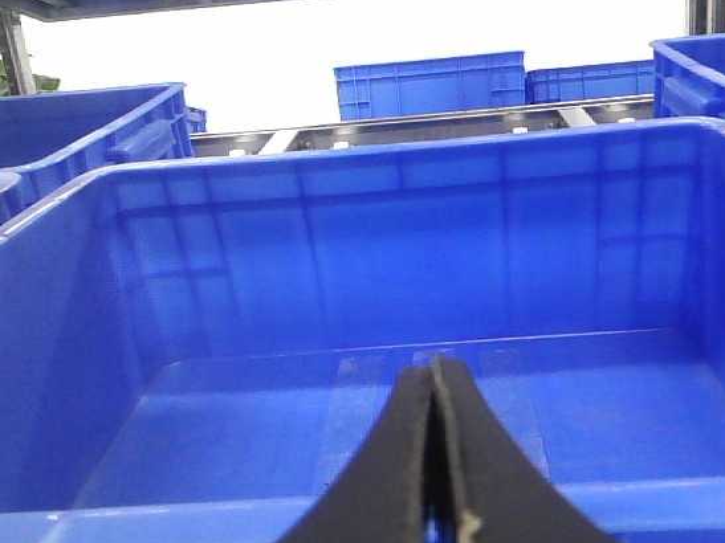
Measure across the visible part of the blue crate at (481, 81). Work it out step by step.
Physical span ~ 42.1 cm
Edge pixels: (338, 94), (524, 77)
Apparent span = sqrt((524 - 338)**2 + (94 - 77)**2) = 187 px
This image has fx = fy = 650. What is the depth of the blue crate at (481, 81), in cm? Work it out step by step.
Depth = focal length * physical span / apparent span = 650 * 42.1 / 187 = 146.3 cm
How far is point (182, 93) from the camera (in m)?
0.742
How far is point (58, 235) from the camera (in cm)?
39.2
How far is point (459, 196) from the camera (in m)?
0.450
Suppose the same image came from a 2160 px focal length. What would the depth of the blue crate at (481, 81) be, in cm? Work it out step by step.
Depth = focal length * physical span / apparent span = 2160 * 42.1 / 187 = 486.3 cm
